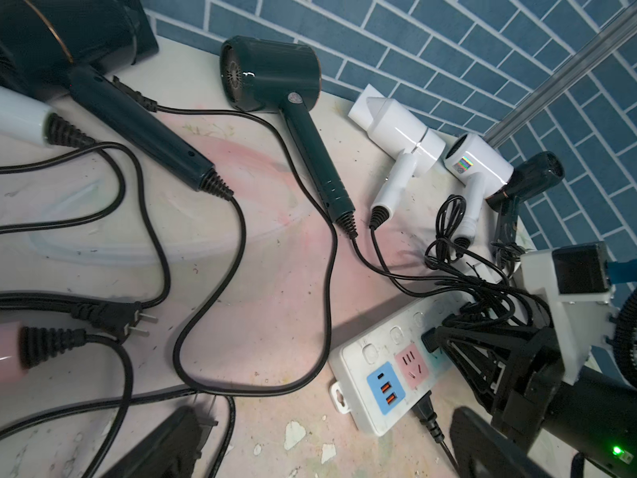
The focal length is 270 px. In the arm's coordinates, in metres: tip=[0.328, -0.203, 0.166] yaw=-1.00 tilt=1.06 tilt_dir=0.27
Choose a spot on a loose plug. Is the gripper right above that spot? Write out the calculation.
Loose plug: pixel (118, 319)
Where the gripper would land: (237, 415)
Gap right in the image ≈ -0.095 m
Gap up in the image ≈ 0.056 m
Image right, in the arm's axes = (cos(yaw), sin(yaw)) = (cos(-1.00), sin(-1.00)) = (0.540, -0.841)
Image up, in the arm's axes = (-sin(yaw), cos(yaw)) = (0.841, 0.540)
Move = gap right × image right + gap up × image up = -0.095 × (0.540, -0.841) + 0.056 × (0.841, 0.540) = (-0.004, 0.110) m
Goal = tip + move = (0.328, -0.203) + (-0.004, 0.110) = (0.324, -0.093) m
Distance to move = √((-0.004)² + 0.110²) = 0.110 m
Lined up (within 0.02 m)? 0.110 ≥ 0.02, so no
